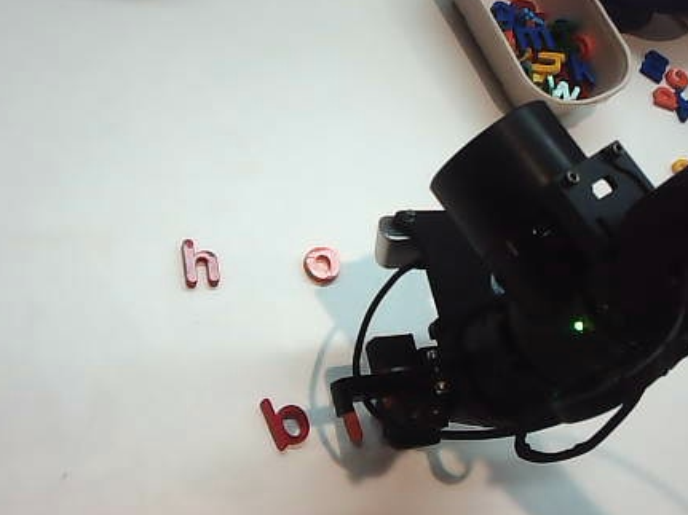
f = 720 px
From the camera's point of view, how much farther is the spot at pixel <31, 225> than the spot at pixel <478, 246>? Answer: ~15.1 cm
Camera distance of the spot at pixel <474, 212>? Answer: ~29.3 cm
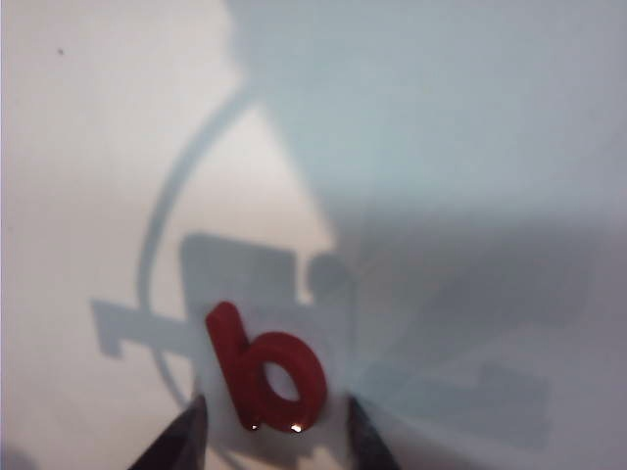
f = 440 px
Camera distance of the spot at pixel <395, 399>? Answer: ~9.2 cm
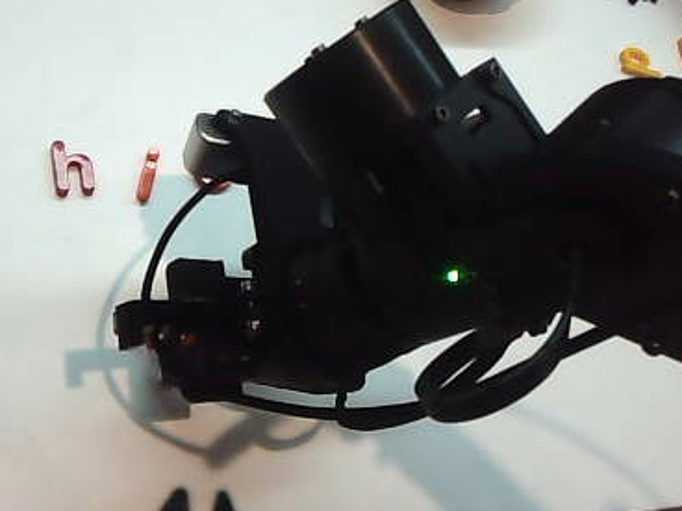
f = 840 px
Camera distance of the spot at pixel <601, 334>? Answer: ~24.7 cm
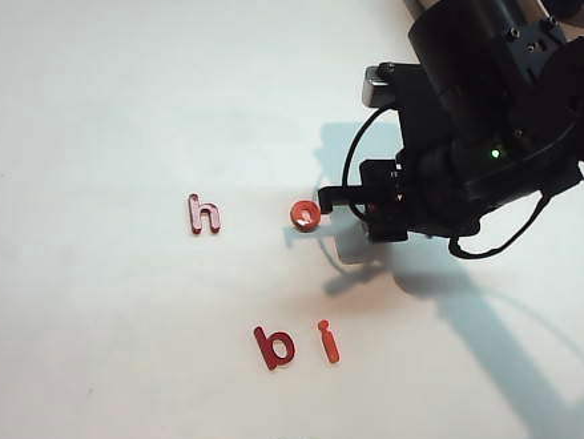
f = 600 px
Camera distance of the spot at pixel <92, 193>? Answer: ~46.2 cm
